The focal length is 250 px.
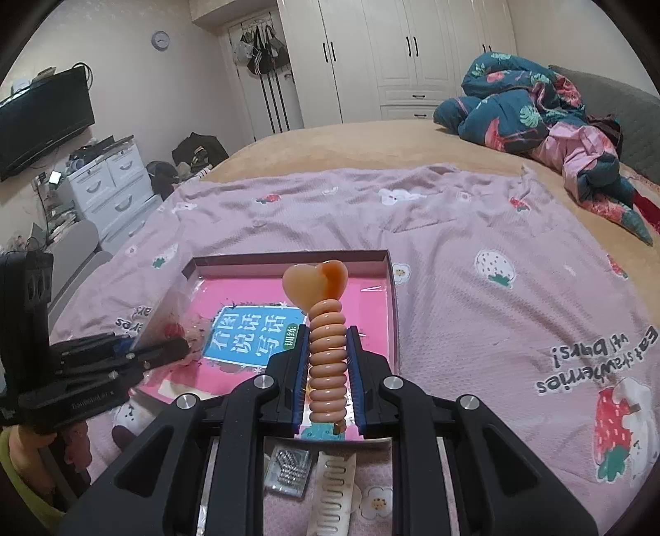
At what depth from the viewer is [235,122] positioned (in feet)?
8.935

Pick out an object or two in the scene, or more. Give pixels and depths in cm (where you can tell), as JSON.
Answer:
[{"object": "bedspread", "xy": [495, 248], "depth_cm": 31.1}, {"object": "white hair comb", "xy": [332, 495]}, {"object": "box", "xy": [390, 306]}, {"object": "peach spiral hair tie", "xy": [328, 355]}, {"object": "heart-shaped charm", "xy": [316, 283], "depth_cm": 12.2}]

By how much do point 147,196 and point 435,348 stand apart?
170.1 centimetres

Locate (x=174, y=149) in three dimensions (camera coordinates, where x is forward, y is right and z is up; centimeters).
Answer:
(181.6, -140.5, 111.5)

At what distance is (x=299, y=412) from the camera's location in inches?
2.73

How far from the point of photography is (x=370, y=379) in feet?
0.266

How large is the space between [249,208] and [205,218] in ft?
0.412

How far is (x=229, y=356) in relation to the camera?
0.866ft

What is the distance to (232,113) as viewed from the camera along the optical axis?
260.8cm

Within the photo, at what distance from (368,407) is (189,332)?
0.261 metres

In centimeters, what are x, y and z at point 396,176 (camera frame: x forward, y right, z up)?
(51.8, 15.2, 20.9)

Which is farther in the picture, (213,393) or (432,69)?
(432,69)

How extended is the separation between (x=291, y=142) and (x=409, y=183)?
87.6 centimetres

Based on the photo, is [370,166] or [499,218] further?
[370,166]

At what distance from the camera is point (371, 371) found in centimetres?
8.6

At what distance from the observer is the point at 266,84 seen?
2.455 m

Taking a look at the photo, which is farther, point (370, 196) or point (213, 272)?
point (370, 196)

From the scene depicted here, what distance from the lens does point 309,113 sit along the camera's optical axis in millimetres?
2221
